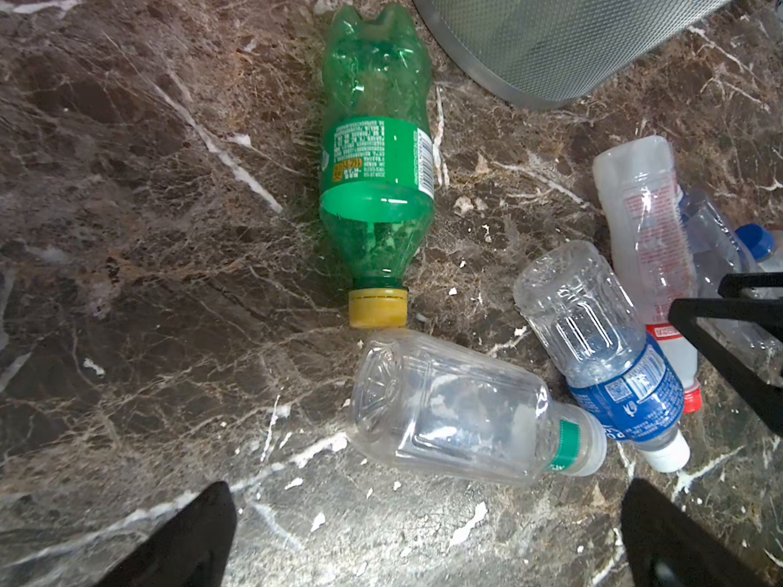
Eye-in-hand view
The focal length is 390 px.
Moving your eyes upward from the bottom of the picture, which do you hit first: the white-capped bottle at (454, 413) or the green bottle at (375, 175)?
the white-capped bottle

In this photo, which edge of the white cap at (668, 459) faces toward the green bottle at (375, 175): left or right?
left

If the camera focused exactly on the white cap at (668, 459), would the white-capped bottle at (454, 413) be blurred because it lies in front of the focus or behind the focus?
in front of the focus

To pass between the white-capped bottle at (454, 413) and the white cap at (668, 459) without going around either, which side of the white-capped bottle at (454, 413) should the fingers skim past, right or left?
right

